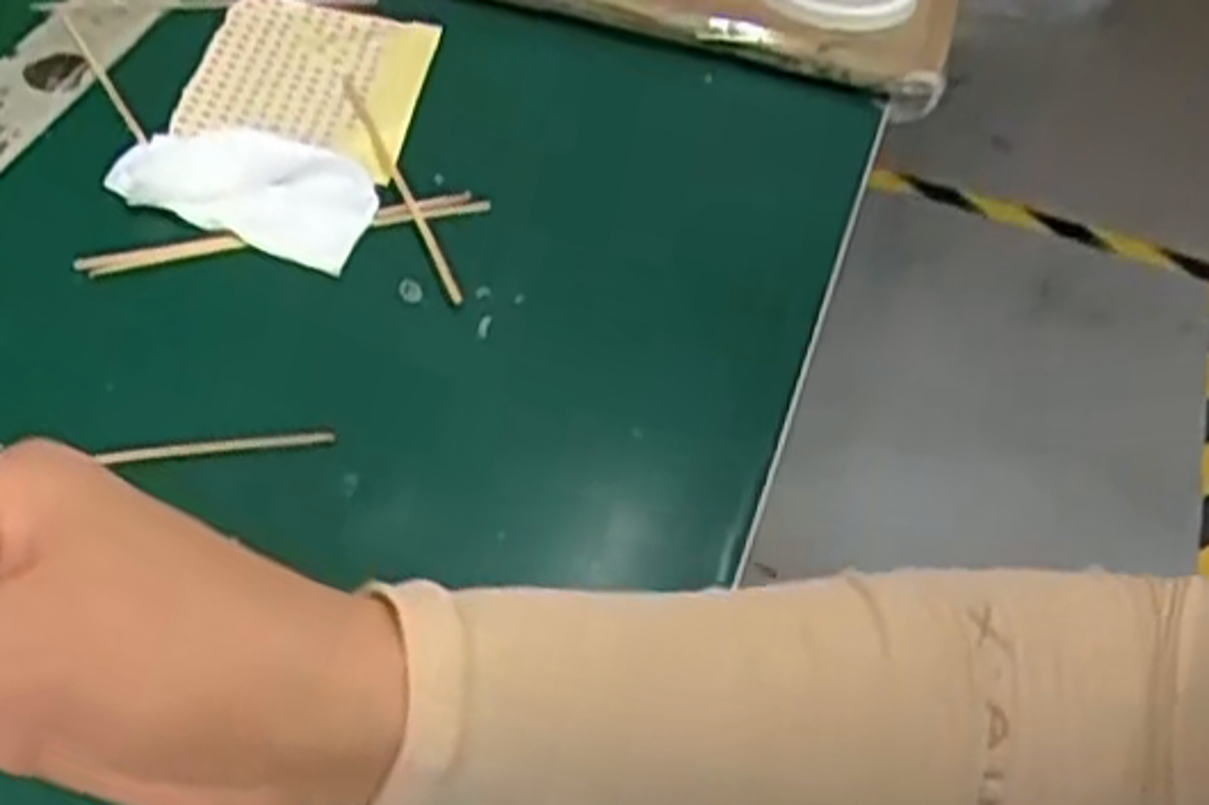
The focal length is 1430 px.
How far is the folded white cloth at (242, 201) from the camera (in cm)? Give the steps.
Edge pixels: (129, 148), (367, 230)
Physical span: about 9.2 cm
Span in the image = sqrt((367 - 129)^2 + (230 - 148)^2) = 252 px
Depth = focal length * physical span / span in the image = 1430 * 9.2 / 252 = 52.2 cm
